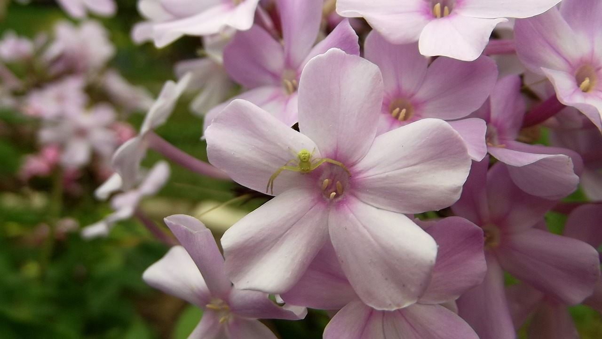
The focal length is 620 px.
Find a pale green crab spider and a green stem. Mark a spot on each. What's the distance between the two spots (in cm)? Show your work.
Pale green crab spider: pixel (302, 165), depth: about 5.9 cm
Green stem: pixel (51, 221), depth: about 16.0 cm
Offset in the image plane: about 6.6 cm
Depth offset = 16.0 - 5.9 = 10.1 cm
Distance = sqrt(offset in the image plane^2 + depth offset^2) = sqrt(6.6^2 + 10.1^2) = 12.1 cm
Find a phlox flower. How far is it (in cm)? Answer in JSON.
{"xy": [337, 184], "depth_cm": 6.1}
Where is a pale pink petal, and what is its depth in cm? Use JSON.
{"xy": [414, 168], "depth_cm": 5.8}
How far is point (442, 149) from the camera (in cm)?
5.7
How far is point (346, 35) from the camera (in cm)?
6.4
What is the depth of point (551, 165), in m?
0.06
